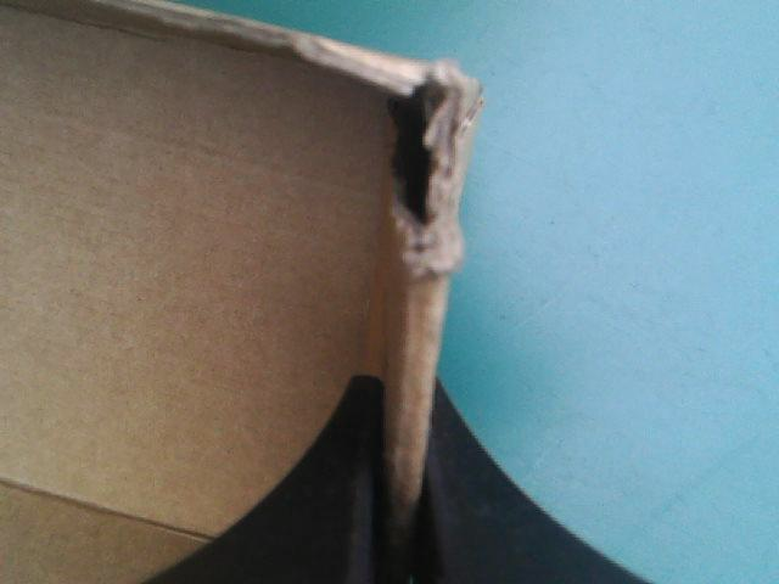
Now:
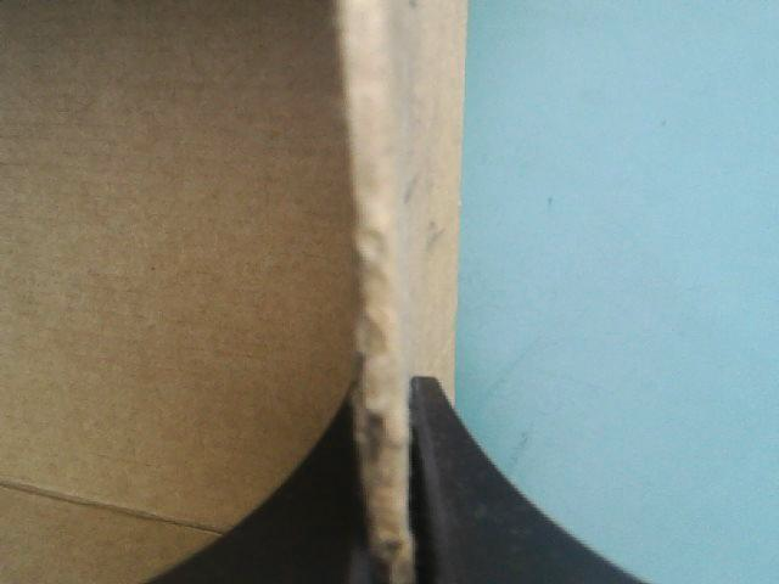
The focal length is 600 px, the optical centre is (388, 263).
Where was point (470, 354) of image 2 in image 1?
[620, 422]
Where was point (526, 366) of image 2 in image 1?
[713, 457]
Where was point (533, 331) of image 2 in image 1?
[738, 401]
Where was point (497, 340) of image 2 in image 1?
[672, 405]
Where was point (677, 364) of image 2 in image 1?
out of view
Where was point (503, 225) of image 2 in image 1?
[721, 204]
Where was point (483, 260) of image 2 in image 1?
[673, 264]
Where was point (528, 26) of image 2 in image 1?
out of view
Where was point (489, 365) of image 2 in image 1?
[651, 445]
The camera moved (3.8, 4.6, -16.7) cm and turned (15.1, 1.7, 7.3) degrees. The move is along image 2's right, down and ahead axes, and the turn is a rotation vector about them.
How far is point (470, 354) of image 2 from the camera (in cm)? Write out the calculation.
In image 1: (620, 422)
Lens distortion: small
With the camera's turn undone = (620, 422) rotated by (-15.1, -1.7, -7.3) degrees = (654, 570)
Shift in y = 570 − 354 = 216 px
Pixels from centre = 570 − 263 = 307 px
Depth = (focal length × move down − pixels from centre × move ahead) / shift = (600 × 4.6 − 307 × (-16.7)) / 216 = (2760 − (-5126.9)) / 216 = 7886.9 / 216 = 36.5 cm
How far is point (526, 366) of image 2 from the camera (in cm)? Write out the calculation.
In image 1: (713, 457)
Lens distortion: small
With the camera's turn undone = (713, 457) rotated by (-15.1, -1.7, -7.3) degrees = (763, 597)
Shift in x = 763 − 526 = 237 px
Pixels from centre = 763 − 388 = 375 px
Depth = (focal length × move right − pixels from centre × move ahead) / shift = (600 × 3.8 − 375 × (-16.7)) / 237 = (2280 − (-6262.5)) / 237 = 8542.5 / 237 = 36.0 cm
